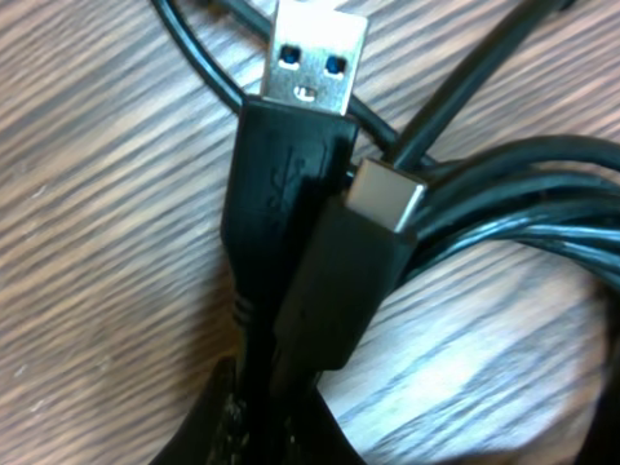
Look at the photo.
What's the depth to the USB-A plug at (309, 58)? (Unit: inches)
2.5 in.
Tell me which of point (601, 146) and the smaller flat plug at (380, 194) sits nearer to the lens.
The smaller flat plug at (380, 194).
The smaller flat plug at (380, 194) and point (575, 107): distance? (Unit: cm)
6.7 cm.
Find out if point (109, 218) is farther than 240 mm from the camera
No.
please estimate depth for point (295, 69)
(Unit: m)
0.065 m.
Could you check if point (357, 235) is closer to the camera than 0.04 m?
No.
